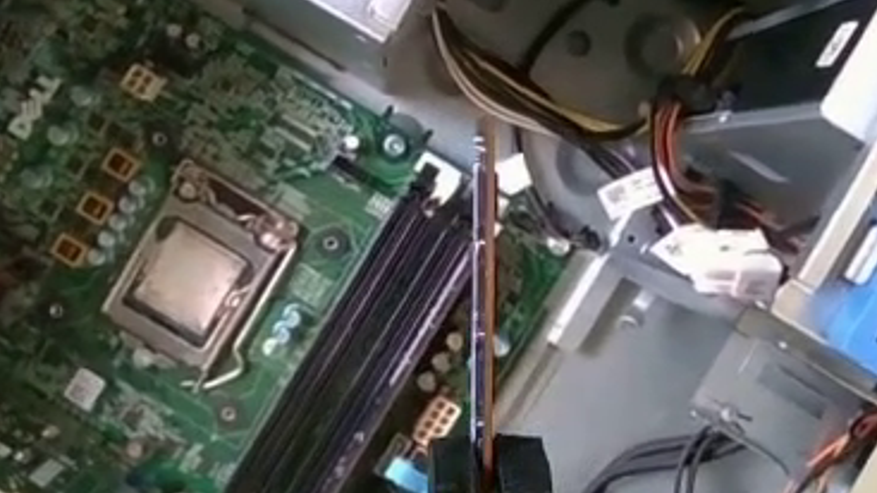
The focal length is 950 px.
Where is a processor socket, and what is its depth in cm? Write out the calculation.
Position in the image: (213, 250)
Edge pixels: (163, 352), (247, 194)
Apparent size = sqrt((247 - 163)**2 + (352 - 194)**2) = 179 px
True size ~ 6.6 cm
Distance from the camera = focal length * true size / apparent size = 950 * 6.6 / 179 = 35.0 cm
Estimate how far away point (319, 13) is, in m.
0.224
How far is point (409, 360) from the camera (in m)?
0.333
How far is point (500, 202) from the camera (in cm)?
35.7
